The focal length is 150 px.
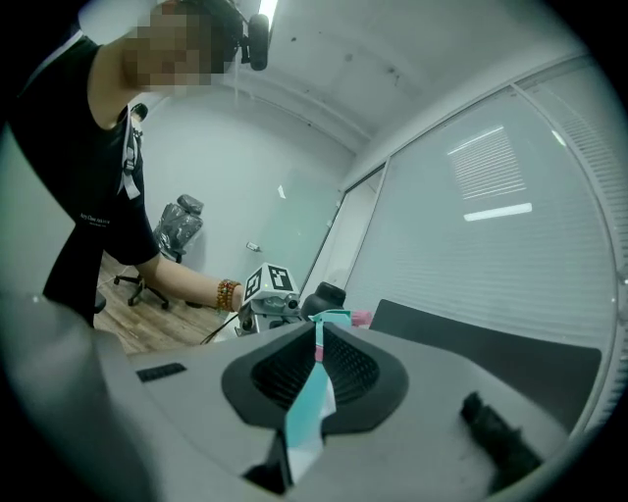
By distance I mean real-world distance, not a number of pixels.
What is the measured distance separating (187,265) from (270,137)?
225.8 centimetres

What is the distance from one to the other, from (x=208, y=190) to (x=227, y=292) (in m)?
2.100

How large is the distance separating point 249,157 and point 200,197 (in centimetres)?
91.4

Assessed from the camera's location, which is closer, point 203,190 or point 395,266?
point 395,266

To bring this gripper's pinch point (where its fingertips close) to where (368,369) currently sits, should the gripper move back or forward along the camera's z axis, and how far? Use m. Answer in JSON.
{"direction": "back", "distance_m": 0.047}

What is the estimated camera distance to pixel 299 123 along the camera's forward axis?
2.153m

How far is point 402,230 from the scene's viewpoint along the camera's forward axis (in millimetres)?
811

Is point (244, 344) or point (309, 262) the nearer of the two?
point (244, 344)

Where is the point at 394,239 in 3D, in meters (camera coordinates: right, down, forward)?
(0.477, -0.065, 0.842)

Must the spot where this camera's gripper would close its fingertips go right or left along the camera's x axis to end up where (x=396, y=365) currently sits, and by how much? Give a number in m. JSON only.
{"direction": "right", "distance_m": 0.042}

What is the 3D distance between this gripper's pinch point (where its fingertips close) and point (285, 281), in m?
0.184

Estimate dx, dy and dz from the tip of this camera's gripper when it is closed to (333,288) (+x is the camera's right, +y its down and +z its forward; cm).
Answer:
(5.6, 6.3, 33.2)

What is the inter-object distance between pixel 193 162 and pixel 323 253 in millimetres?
2351

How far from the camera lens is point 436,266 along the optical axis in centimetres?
53.8

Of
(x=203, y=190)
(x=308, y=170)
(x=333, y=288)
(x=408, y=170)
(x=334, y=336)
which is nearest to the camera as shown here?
(x=334, y=336)

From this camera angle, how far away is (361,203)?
1769mm

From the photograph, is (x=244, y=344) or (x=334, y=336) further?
(x=334, y=336)

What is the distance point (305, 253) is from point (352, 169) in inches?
64.29

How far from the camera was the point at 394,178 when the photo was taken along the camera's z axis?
3.685ft

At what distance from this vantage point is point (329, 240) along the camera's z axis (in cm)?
207.7

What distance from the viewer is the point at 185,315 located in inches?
49.22

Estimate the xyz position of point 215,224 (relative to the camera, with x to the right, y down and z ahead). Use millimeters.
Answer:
(-1352, -352, 1734)

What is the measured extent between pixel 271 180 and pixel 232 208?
679 millimetres

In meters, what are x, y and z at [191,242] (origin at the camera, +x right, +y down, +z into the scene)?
(-1.469, -0.091, 1.436)

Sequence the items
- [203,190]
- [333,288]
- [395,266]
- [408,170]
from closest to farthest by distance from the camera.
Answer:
1. [333,288]
2. [395,266]
3. [408,170]
4. [203,190]

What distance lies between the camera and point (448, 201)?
58.4cm

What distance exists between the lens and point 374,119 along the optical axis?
189.9cm
